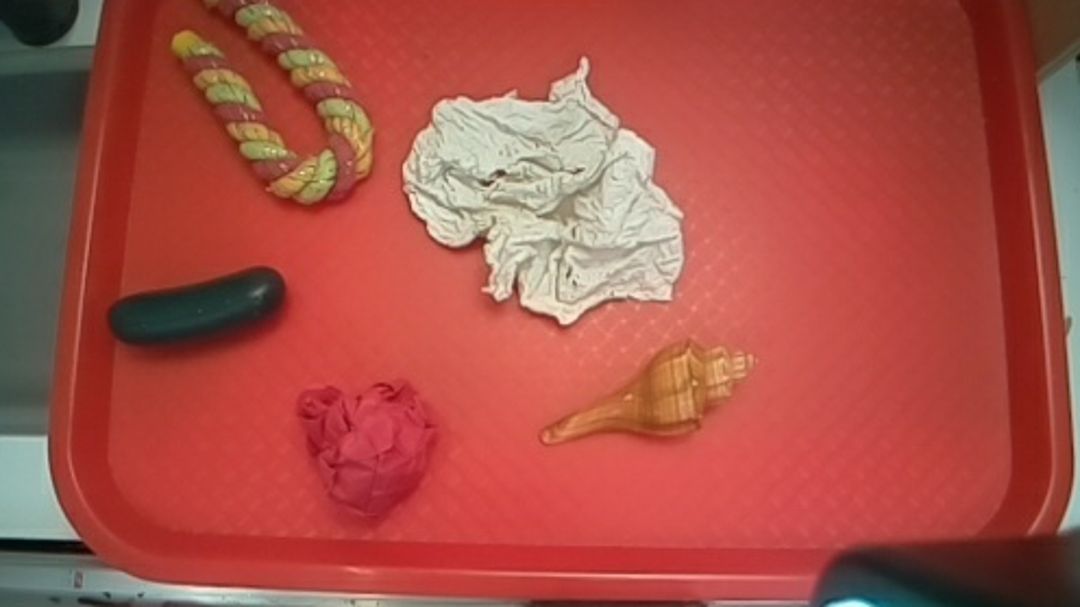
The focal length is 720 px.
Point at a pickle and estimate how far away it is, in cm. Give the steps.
Location: (197, 305)
Edges: (111, 329), (283, 292)
Size in pixels = sqrt((283 - 111)^2 + (329 - 292)^2) = 176 px
True size: about 6.6 cm
Depth = focal length * true size / size in pixels = 720 * 6.6 / 176 = 27.0 cm
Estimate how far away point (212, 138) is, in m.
0.281
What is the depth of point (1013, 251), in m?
0.276
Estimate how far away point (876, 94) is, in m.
0.285
